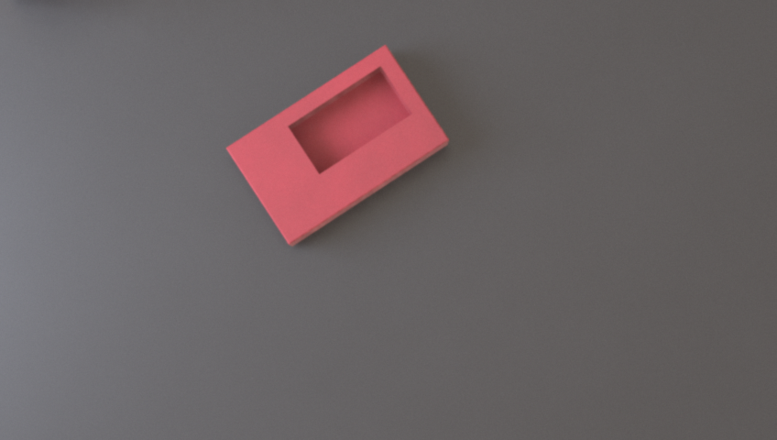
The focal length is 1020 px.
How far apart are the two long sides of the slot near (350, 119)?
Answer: Approximately 2cm.
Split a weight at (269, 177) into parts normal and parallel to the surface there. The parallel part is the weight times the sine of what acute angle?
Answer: Approximately 0 deg.
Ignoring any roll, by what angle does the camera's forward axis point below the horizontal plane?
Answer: Approximately 86 deg.
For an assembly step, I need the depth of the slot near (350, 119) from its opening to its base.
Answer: Approximately 1cm.
